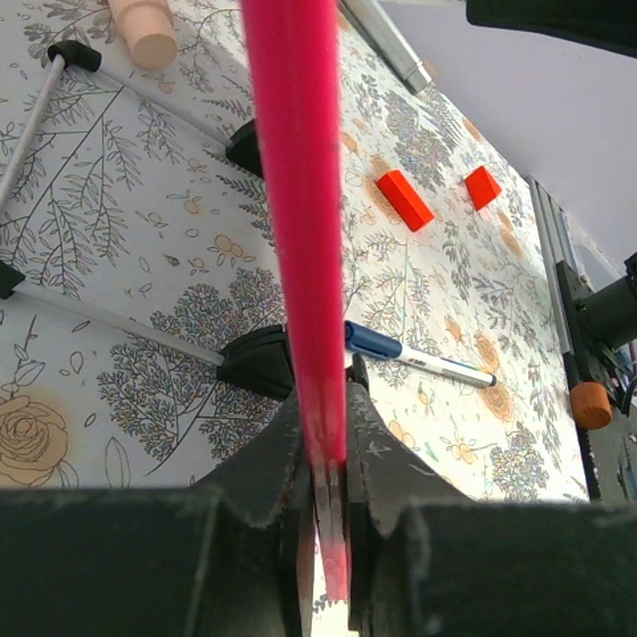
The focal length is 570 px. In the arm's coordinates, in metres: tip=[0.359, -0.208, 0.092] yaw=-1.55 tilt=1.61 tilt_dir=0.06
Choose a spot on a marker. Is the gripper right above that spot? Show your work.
Marker: pixel (378, 345)
Going straight down, the gripper lands at: (176, 506)
Error right in the image: about 0.095 m
Error up in the image: about 0.121 m
Image right, in the arm's axes = (cos(yaw), sin(yaw)) = (cos(-1.55), sin(-1.55)) = (0.021, -1.000)
Image up, in the arm's axes = (-sin(yaw), cos(yaw)) = (1.000, 0.021)
Move = error right * image right + error up * image up = 0.095 * (0.021, -1.000) + 0.121 * (1.000, 0.021) = (0.123, -0.092) m
New position = tip + move = (0.359, -0.208) + (0.123, -0.092) = (0.482, -0.300) m
Distance to move = sqrt(0.123^2 + (-0.092)^2) = 0.154 m
Lined up (within 0.02 m)? 0.154 >= 0.02, so no
